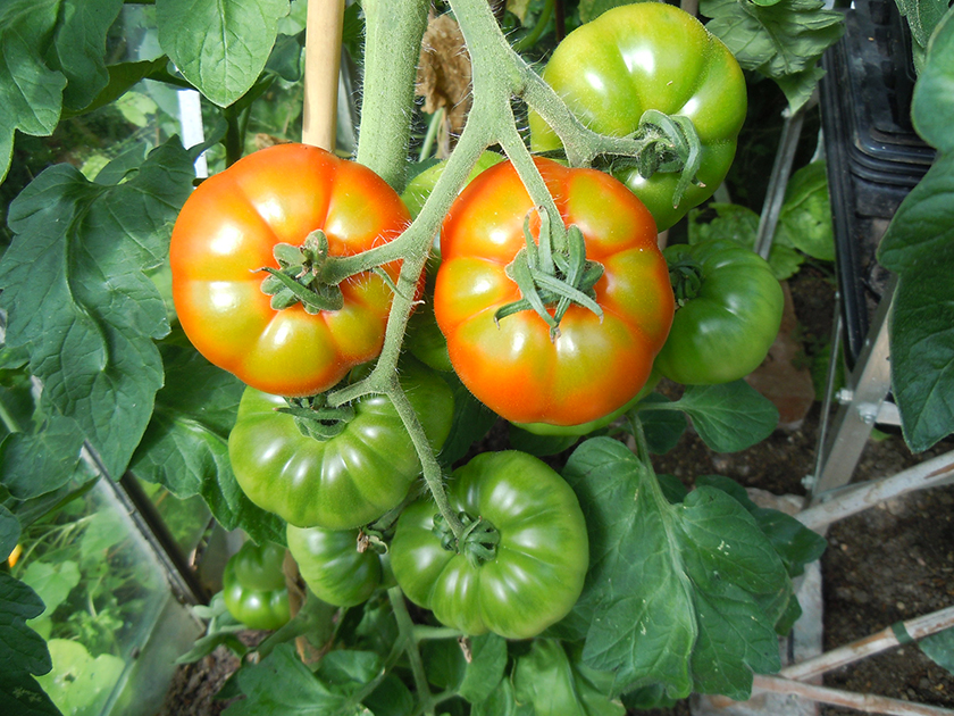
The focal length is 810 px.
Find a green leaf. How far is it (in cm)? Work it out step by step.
Location: (672, 581)
Edges: (586, 442), (745, 697)
Span in the image = sqrt((745 - 586)^2 + (697 - 442)^2) = 301 px
Actual span: about 13.1 cm
Depth = focal length * actual span / span in the image = 810 * 13.1 / 301 = 35.3 cm
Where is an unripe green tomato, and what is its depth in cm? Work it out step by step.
Location: (517, 557)
Edges: (406, 593), (580, 509)
Span in the image = sqrt((580 - 406)^2 + (593 - 509)^2) = 193 px
Actual span: about 7.9 cm
Depth = focal length * actual span / span in the image = 810 * 7.9 / 193 = 33.2 cm
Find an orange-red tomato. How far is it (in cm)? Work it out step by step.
Location: (525, 336)
Edges: (509, 164), (582, 421)
Span in the image = sqrt((582 - 509)^2 + (421 - 164)^2) = 267 px
Actual span: about 7.4 cm
Depth = focal length * actual span / span in the image = 810 * 7.4 / 267 = 22.4 cm
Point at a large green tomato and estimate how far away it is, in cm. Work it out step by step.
Location: (340, 458)
Edges: (237, 479), (449, 426)
Span in the image = sqrt((449 - 237)^2 + (479 - 426)^2) = 219 px
Actual span: about 7.7 cm
Depth = focal length * actual span / span in the image = 810 * 7.7 / 219 = 28.5 cm
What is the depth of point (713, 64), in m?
0.26
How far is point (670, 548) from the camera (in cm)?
35.7
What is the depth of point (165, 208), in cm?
30.0
